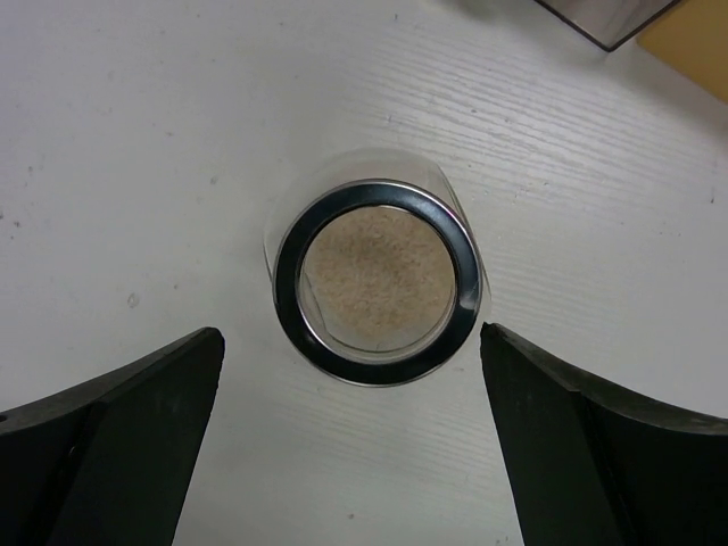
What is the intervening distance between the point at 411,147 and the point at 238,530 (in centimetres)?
24.7

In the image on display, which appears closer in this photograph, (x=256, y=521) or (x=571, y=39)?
(x=571, y=39)

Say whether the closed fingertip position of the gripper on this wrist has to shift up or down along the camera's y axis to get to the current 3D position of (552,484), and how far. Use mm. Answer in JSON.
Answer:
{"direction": "down", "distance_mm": 24}

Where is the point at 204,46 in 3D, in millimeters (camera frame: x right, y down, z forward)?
(-87, -124, 239)

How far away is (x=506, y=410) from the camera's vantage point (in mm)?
122

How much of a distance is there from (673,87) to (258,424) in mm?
294

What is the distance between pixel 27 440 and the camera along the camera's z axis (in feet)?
0.213

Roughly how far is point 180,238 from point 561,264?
0.212 meters

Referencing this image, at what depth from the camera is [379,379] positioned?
14.9 centimetres

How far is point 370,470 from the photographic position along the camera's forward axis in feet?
0.860

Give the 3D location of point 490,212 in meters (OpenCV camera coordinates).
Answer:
(0.068, -0.035, 0.245)

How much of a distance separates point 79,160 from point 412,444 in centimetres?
24.7

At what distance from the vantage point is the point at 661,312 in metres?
0.248

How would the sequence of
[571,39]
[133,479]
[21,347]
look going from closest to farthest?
[133,479] → [571,39] → [21,347]

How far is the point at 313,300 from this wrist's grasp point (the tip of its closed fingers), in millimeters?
96

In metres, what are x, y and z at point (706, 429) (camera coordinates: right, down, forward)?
(0.046, 0.021, 0.061)

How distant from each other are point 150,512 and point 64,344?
0.204 m

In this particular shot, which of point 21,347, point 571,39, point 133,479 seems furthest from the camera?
point 21,347

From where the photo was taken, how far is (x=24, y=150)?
24.7 centimetres

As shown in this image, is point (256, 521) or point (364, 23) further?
point (256, 521)

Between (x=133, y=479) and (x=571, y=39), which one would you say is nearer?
(x=133, y=479)

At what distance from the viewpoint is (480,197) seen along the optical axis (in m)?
0.244

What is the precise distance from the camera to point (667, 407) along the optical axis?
78mm

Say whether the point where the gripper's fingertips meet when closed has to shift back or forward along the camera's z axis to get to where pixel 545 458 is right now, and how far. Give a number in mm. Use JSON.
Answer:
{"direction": "back", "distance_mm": 54}

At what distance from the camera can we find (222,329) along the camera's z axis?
256mm

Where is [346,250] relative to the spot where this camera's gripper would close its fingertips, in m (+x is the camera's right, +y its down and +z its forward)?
(-0.005, -0.032, 0.086)

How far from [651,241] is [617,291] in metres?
0.033
